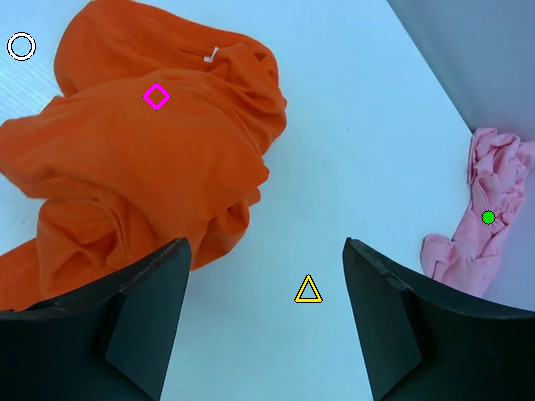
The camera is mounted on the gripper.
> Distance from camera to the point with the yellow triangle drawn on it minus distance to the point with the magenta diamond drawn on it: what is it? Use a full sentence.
The distance from the camera to the point with the yellow triangle drawn on it minus the distance to the point with the magenta diamond drawn on it comes out to 18.3 centimetres.
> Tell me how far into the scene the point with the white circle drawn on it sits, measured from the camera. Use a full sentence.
Relative to the camera, the point with the white circle drawn on it sits at a depth of 24.2 centimetres.
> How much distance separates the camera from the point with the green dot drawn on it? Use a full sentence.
In this image, the depth of the point with the green dot drawn on it is roughly 51.8 centimetres.
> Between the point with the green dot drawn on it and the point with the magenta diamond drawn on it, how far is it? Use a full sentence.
Between the point with the magenta diamond drawn on it and the point with the green dot drawn on it, the distance is 53.4 centimetres.
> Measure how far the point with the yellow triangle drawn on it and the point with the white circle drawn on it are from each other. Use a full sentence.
The distance separating the point with the yellow triangle drawn on it and the point with the white circle drawn on it is roughly 35.4 centimetres.
